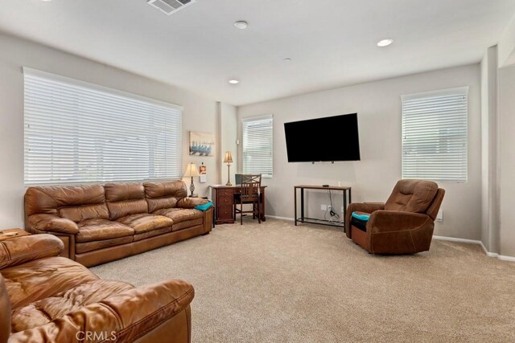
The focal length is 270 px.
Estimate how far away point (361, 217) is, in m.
3.682
